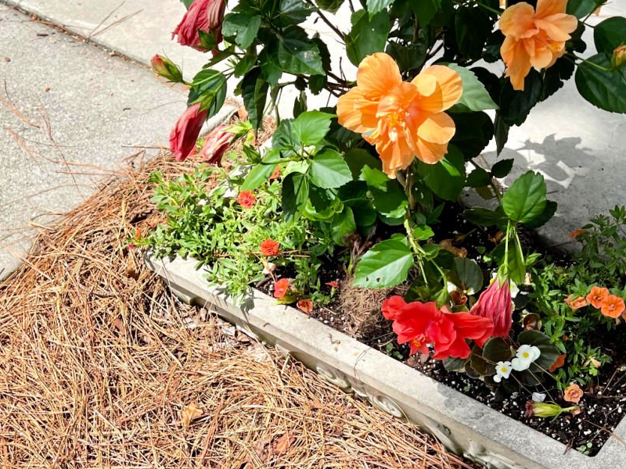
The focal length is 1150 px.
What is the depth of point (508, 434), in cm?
144.7
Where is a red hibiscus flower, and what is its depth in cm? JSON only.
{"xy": [437, 327], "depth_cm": 130.7}
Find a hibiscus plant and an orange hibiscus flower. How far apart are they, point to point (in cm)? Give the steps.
Hibiscus plant: at (404, 81), depth ≈ 134.5 cm
Orange hibiscus flower: at (401, 112), depth ≈ 120.6 cm
Difference across the image ≈ 6.7 cm
Depth difference = 134.5 - 120.6 = 13.9 cm
Distance = √(difference across the image² + depth difference²) = √(6.7² + 13.9²) = 15.4 cm
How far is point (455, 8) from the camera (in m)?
1.369
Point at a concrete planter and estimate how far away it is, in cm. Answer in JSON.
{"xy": [463, 412], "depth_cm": 147.4}
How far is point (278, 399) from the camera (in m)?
1.683
